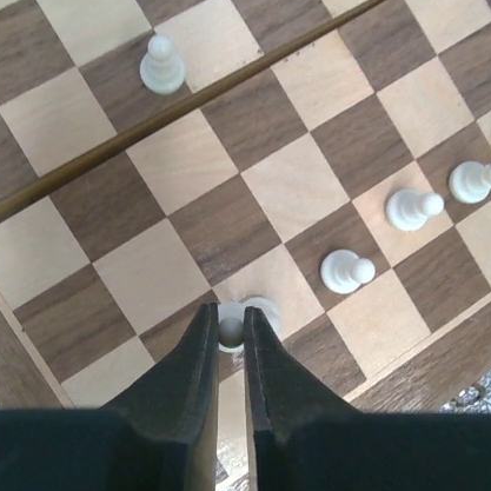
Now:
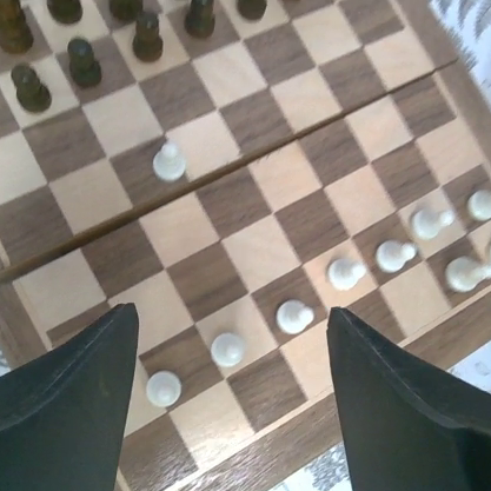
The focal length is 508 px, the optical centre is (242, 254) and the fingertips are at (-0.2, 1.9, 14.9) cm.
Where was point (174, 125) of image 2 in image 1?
[166, 16]
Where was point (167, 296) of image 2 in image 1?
[173, 253]
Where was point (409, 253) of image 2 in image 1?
out of view
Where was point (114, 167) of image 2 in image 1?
[87, 80]
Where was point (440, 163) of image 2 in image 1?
out of view
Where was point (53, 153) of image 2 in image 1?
[1, 65]
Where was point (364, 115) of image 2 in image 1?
out of view
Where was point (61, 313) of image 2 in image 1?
[31, 285]
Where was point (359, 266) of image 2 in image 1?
[429, 198]
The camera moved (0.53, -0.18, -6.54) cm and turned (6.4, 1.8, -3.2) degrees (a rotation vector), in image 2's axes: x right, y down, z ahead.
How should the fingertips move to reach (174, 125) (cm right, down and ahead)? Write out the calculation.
Match in image 1: (166, 16)
Lens distortion: small
Without the rotation = (166, 16) rotated by (-6.4, -1.8, 3.2) degrees = (165, 77)
Parallax in y = 77 − 125 = -48 px
Pixels from centre = 77 − 254 = -177 px
Depth = (focal length × move down − pixels from centre × move ahead) ÷ parallax = (508 × (-0.18) − (-177) × (-6.54)) ÷ (-48) = (-91.44 − 1157.58) ÷ (-48) = -1249.02 ÷ (-48) = 26.0 cm
Right of the camera = (x − centre x) × depth ÷ focal length = (174 − 242) × 26.0 ÷ 508 = -3.5 cm
Down from the camera = (y − centre y) × depth ÷ focal length = (125 − 254) × 26.0 ÷ 508 = -6.6 cm
Offset = (right, down, depth) − fingertips = (-3.5, -6.6, 26.0) − (-0.2, 1.9, 14.9) = (-3.3, -8.5, 11.1) cm
If I closed now, would that point be between the fingertips? no
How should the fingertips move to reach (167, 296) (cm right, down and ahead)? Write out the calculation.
Match in image 1: (173, 253)
Lens distortion: small
Without the rotation = (173, 253) rotated by (-6.4, -1.8, 3.2) degrees = (155, 306)
Parallax in x = 155 − 167 = -12 px
Pixels from centre = 155 − 242 = -87 px
Depth = (focal length × move right − pixels from centre × move ahead) ÷ parallax = (508 × 0.53 − (-87) × (-6.54)) ÷ (-12) = (269.24 − 568.98) ÷ (-12) = -299.74 ÷ (-12) = 25.0 cm
Right of the camera = (x − centre x) × depth ÷ focal length = (167 − 242) × 25.0 ÷ 508 = -3.7 cm
Down from the camera = (y − centre y) × depth ÷ focal length = (296 − 254) × 25.0 ÷ 508 = 2.1 cm
Offset = (right, down, depth) − fingertips = (-3.7, 2.1, 25.0) − (-0.2, 1.9, 14.9) = (-3.5, 0.2, 10.1) cm
If I closed now, would that point be between the fingertips? no
